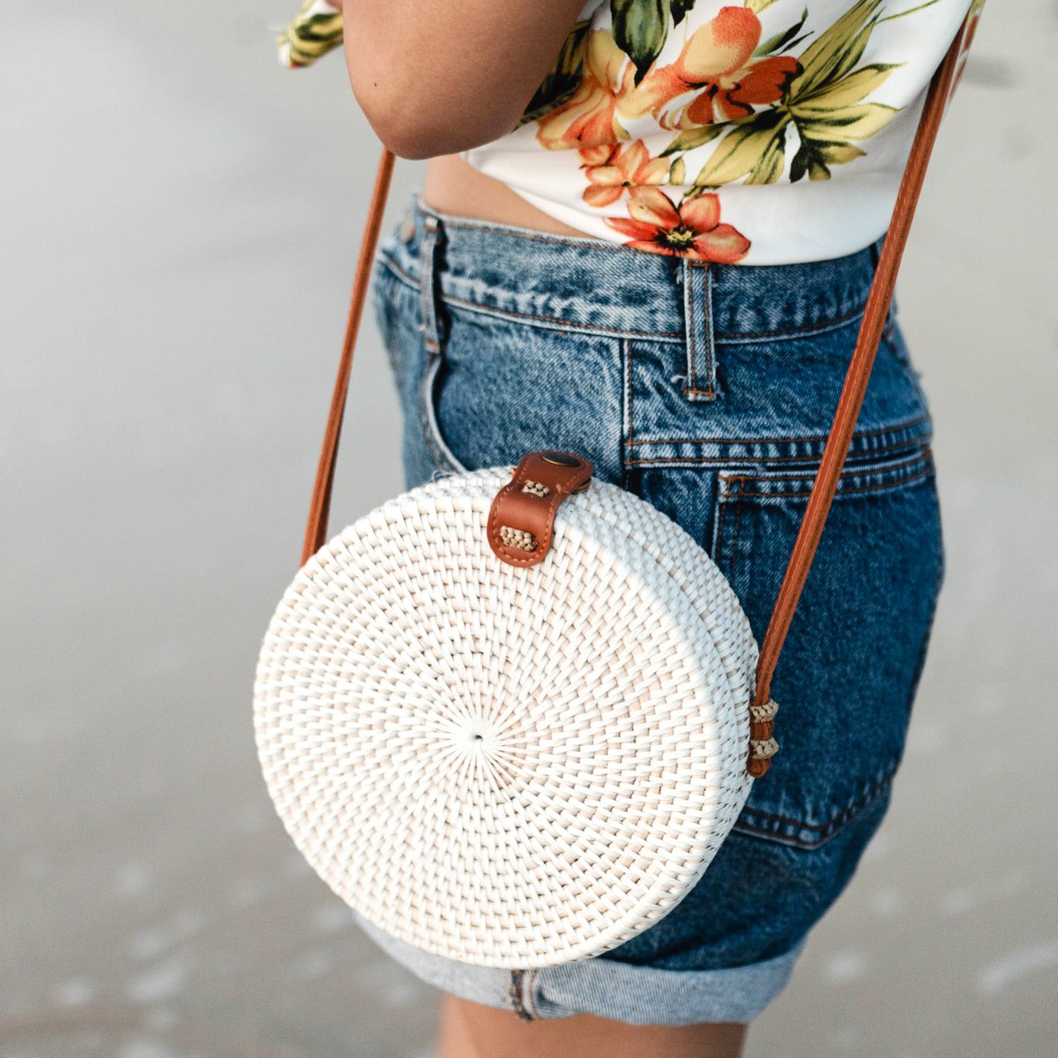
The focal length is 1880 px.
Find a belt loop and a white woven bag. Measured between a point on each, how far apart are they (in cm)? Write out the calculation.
Belt loop: at (430, 285), depth ≈ 80.0 cm
White woven bag: at (527, 688), depth ≈ 73.3 cm
Gap in the image plane ≈ 17.1 cm
Depth gap = 80.0 - 73.3 = 6.7 cm
Straight-line distance = √(gap in the image plane² + depth gap²) = √(17.1² + 6.7²) = 18.4 cm
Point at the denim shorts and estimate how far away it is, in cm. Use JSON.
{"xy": [737, 492], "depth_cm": 73.2}
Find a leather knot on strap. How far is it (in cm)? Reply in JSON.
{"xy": [533, 504], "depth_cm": 71.1}
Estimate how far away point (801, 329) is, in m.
0.754
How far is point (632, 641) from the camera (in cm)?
71.1
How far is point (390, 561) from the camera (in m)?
0.747
